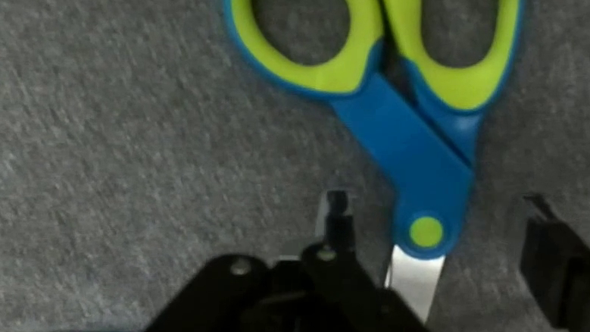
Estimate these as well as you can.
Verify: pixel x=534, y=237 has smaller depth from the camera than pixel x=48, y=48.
Yes
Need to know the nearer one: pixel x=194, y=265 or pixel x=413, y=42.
Pixel x=413, y=42 sits closer.
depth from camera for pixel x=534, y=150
It's 0.166 m away.
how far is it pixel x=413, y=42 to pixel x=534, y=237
Roughly 0.063 m.
